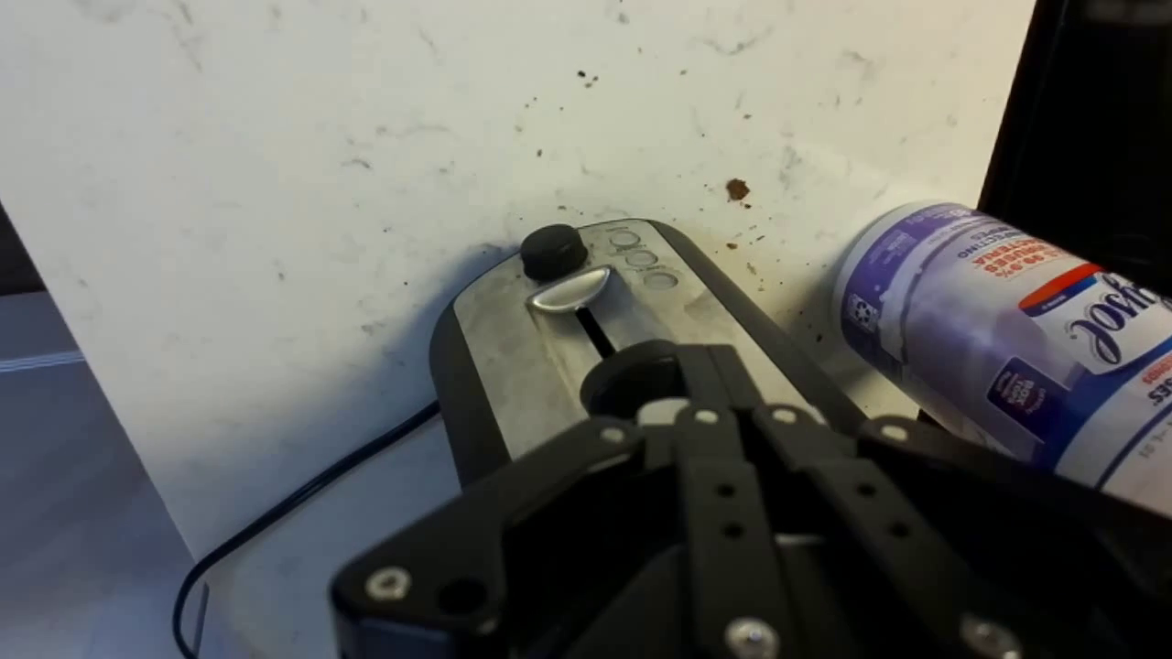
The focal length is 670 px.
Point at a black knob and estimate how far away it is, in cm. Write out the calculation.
Position in the image: (555, 253)
Edge pixels: (523, 264), (581, 239)
Apparent size = sqrt((581 - 523)^2 + (264 - 239)^2) = 63 px
Physical size ≈ 2.7 cm
Distance from the camera = focal length * physical size / apparent size = 670 * 2.7 / 63 = 28.7 cm
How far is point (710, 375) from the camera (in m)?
0.15
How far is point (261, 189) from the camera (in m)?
0.28
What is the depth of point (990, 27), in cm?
35.4
